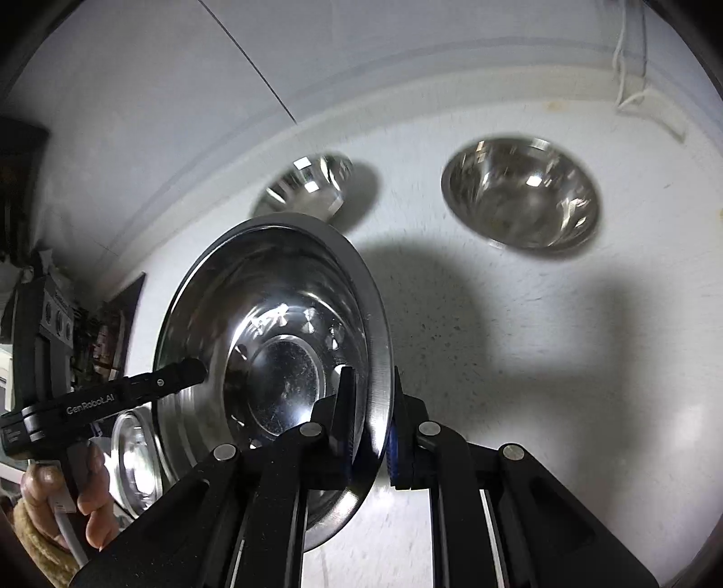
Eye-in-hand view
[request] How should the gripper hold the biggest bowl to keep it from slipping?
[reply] Pinch its rim firmly
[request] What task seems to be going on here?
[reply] Moving or sorting metal bowls
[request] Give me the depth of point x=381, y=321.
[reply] approximately 9 cm
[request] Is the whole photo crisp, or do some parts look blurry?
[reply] Some parts look blurry
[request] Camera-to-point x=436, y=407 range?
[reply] approximately 16 cm
